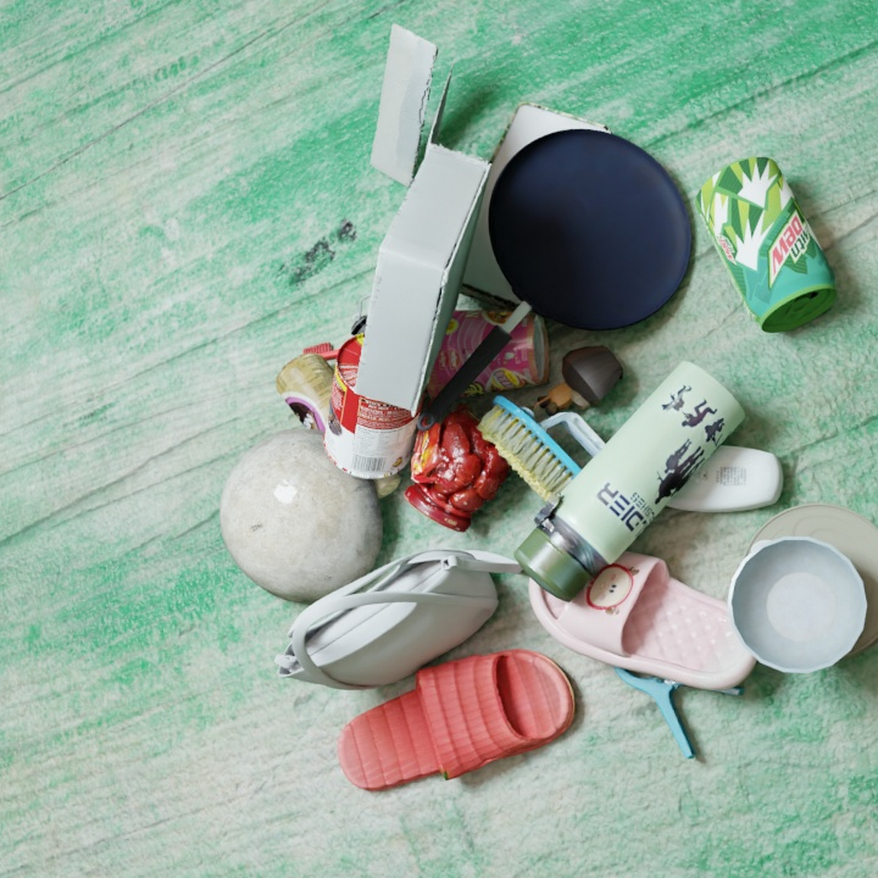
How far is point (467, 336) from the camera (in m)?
1.038
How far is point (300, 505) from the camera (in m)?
1.056
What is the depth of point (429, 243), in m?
0.973
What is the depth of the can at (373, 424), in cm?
105.4
